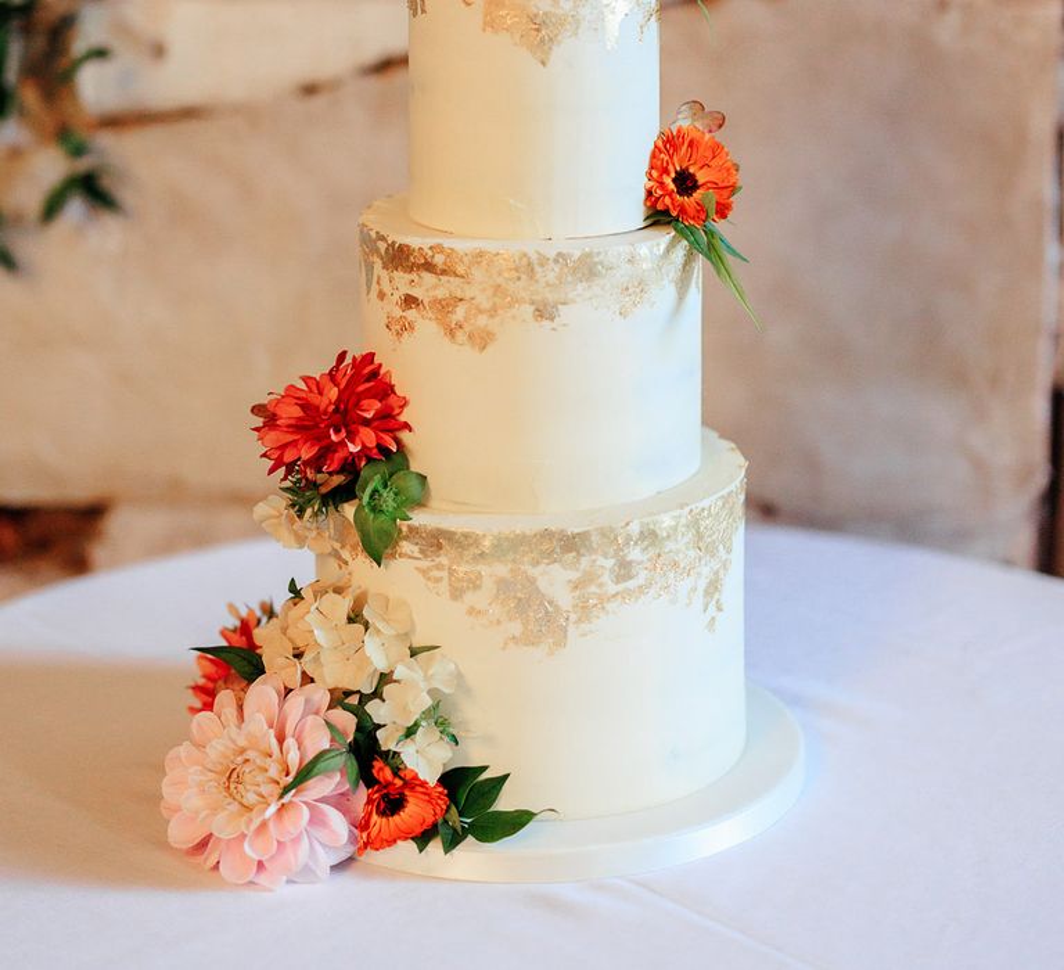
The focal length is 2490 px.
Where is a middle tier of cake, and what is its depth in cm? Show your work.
Pixel: (539, 360)
Edges: (365, 294), (700, 424)
Apparent span = sqrt((700 - 365)**2 + (424 - 294)**2) = 359 px
Actual span ~ 21.2 cm
Distance = focal length * actual span / apparent span = 2490 * 21.2 / 359 = 147.0 cm
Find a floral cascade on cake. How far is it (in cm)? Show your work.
Pixel: (329, 669)
Edges: (312, 877), (345, 354)
Apparent span = sqrt((345 - 312)**2 + (877 - 354)**2) = 524 px
Actual span ~ 31.2 cm
Distance = focal length * actual span / apparent span = 2490 * 31.2 / 524 = 148.3 cm
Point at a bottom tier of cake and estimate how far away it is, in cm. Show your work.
Pixel: (589, 639)
Edges: (319, 568), (743, 676)
Apparent span = sqrt((743 - 319)**2 + (676 - 568)**2) = 438 px
Actual span ~ 26.1 cm
Distance = focal length * actual span / apparent span = 2490 * 26.1 / 438 = 148.4 cm
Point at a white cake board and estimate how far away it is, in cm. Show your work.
Pixel: (637, 829)
Edges: (367, 862), (800, 771)
Apparent span = sqrt((800 - 367)**2 + (862 - 771)**2) = 442 px
Actual span ~ 26.4 cm
Distance = focal length * actual span / apparent span = 2490 * 26.4 / 442 = 148.7 cm
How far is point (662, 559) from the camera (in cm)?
149.0
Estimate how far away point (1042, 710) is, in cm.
166.6
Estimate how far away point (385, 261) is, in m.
1.483
